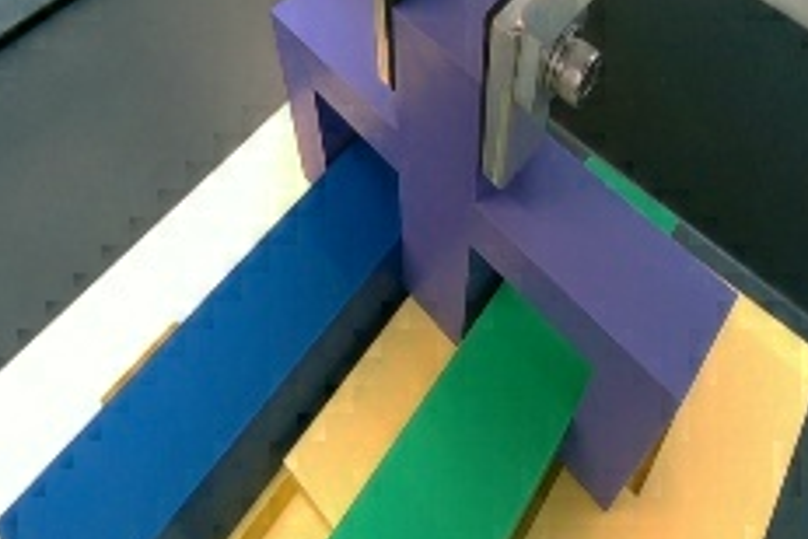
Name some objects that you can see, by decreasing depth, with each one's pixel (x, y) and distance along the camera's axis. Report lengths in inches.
green block: [662, 218], 7.6 in
yellow wooden board: [358, 425], 7.3 in

